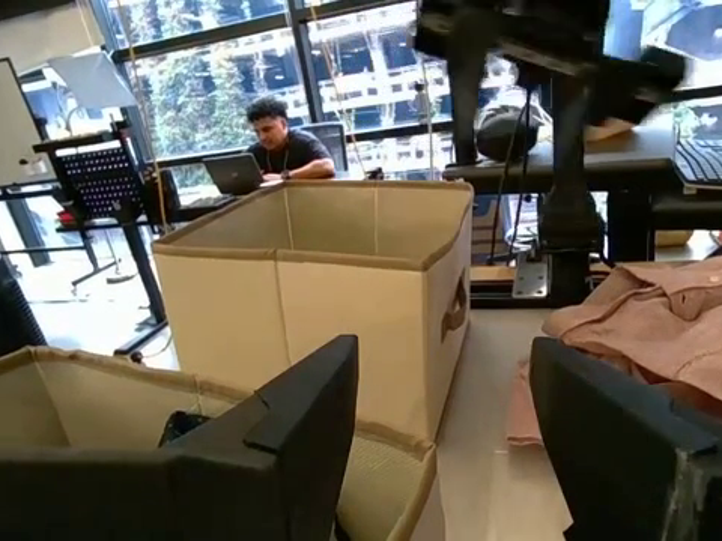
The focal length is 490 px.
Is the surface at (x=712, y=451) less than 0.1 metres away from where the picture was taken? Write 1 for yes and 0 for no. 1
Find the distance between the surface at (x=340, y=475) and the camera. Around 0.089 metres.
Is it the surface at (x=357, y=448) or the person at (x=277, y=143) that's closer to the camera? Pretty sure it's the surface at (x=357, y=448).
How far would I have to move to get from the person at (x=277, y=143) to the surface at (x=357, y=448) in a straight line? Estimated: 2.804 metres.
